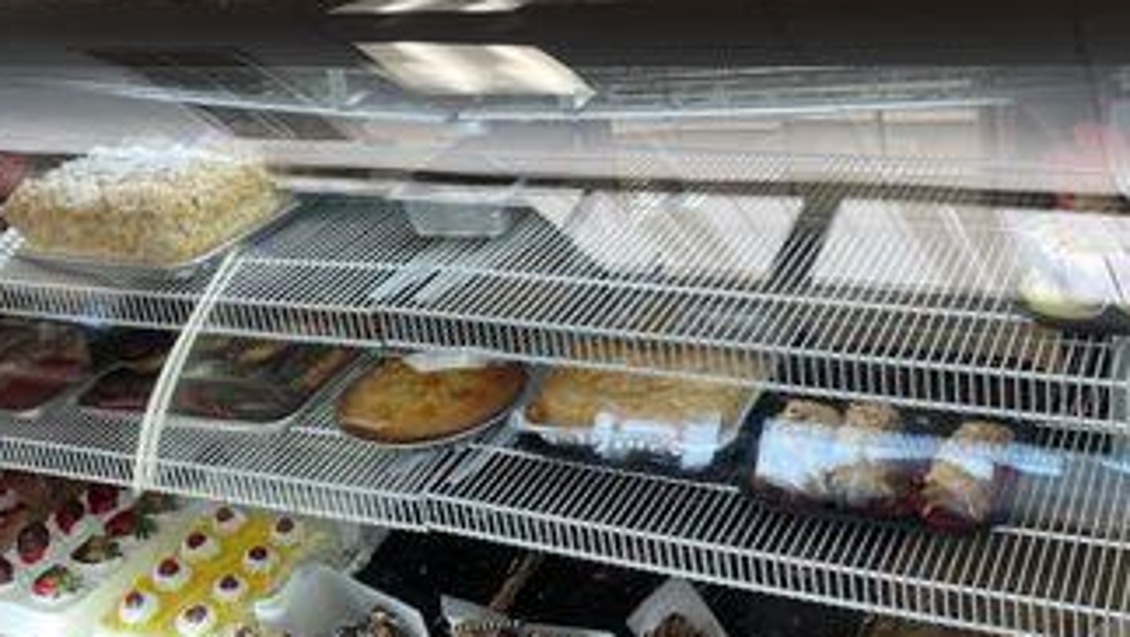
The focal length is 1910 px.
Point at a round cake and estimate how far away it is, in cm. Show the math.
Location: (428, 400)
Endpoints: (337, 414), (523, 386)
Apparent size = sqrt((523 - 337)**2 + (414 - 386)**2) = 188 px
True size ~ 20.4 cm
Depth = focal length * true size / apparent size = 1910 * 20.4 / 188 = 207.3 cm
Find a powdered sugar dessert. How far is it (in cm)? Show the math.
Location: (141, 204)
Endpoints: (5, 215), (274, 194)
Apparent size = sqrt((274 - 5)**2 + (215 - 194)**2) = 270 px
True size ~ 29.3 cm
Depth = focal length * true size / apparent size = 1910 * 29.3 / 270 = 207.3 cm
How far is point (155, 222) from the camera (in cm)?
206.4
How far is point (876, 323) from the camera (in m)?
1.75
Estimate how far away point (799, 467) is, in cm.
187.5
